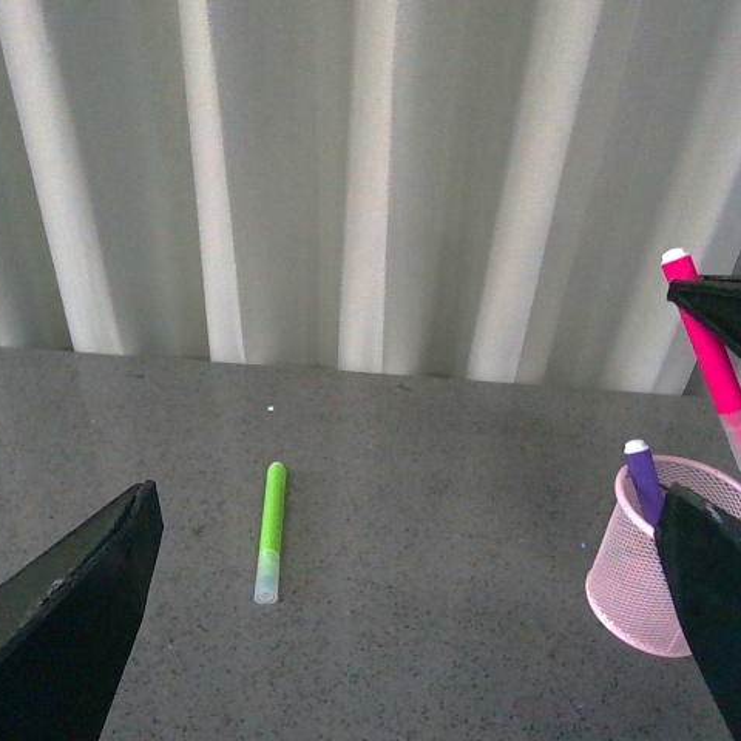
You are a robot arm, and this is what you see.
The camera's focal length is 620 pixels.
Quick check: fingertips to the pink pen at (678,263), along the approach axis, how far? I need it in cm. Tell me briefly.
21.4 centimeters ahead.
Quick check: fingertips to the green marker at (266,582), along the approach axis, how far? I need it in cm. Tell me briefly.
21.7 centimeters ahead.
how far should the hand go to the side and up or down to be in front of the green marker at (266,582)
I need it in cm. Answer in a sentence.
Move the gripper 6.4 centimeters to the left and 26.1 centimeters down.
